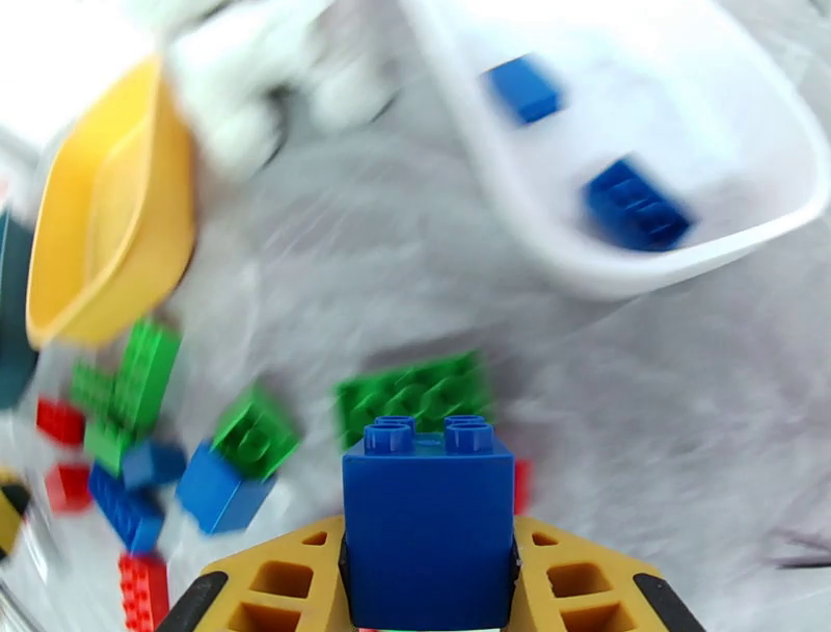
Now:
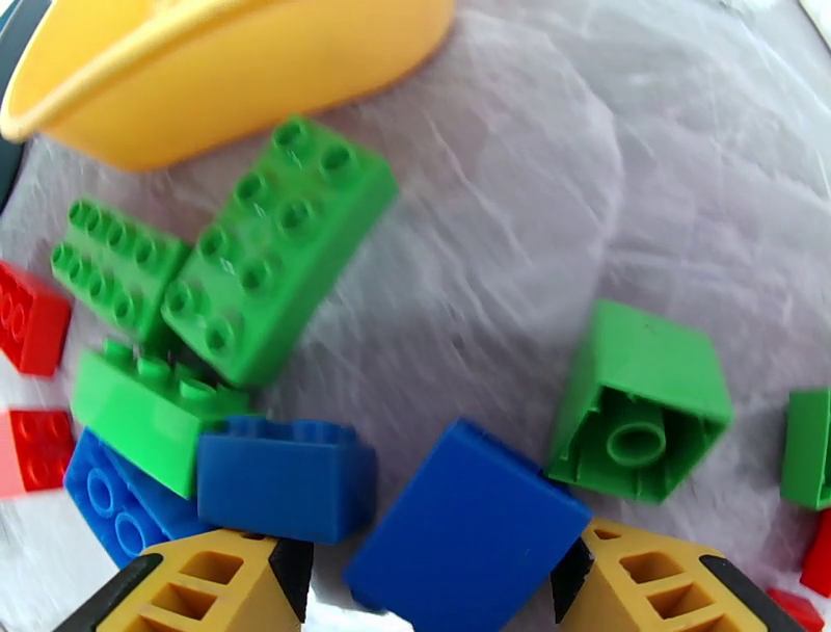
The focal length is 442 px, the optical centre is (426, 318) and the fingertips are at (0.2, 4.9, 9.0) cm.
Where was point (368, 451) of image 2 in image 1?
[169, 446]
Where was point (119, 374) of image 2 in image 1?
[99, 436]
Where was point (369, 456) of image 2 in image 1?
[170, 448]
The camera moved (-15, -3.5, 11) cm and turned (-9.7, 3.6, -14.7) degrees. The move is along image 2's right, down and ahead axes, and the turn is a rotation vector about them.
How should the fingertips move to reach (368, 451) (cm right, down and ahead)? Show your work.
Match in image 1: (169, 446)
Lens distortion: too large to triangulate
Estimated depth ~ 9.7 cm
Right of the camera = (x - centre x) * depth / focal length = (368 - 426) * 9.7 / 442 = -1.3 cm
Down from the camera = (y - centre y) * depth / focal length = (451 - 318) * 9.7 / 442 = 2.9 cm
Offset = (right, down, depth) - fingertips = (-1.3, 2.9, 9.7) - (0.2, 4.9, 9.0) = (-1.5, -2.0, 0.7) cm
Between the fingers? maybe
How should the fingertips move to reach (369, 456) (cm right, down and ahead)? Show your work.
Match in image 1: (170, 448)
Lens distortion: too large to triangulate
Estimated depth ~ 9.8 cm
Right of the camera = (x - centre x) * depth / focal length = (369 - 426) * 9.8 / 442 = -1.3 cm
Down from the camera = (y - centre y) * depth / focal length = (456 - 318) * 9.8 / 442 = 3.1 cm
Offset = (right, down, depth) - fingertips = (-1.3, 3.1, 9.8) - (0.2, 4.9, 9.0) = (-1.5, -1.8, 0.8) cm
Between the fingers? maybe
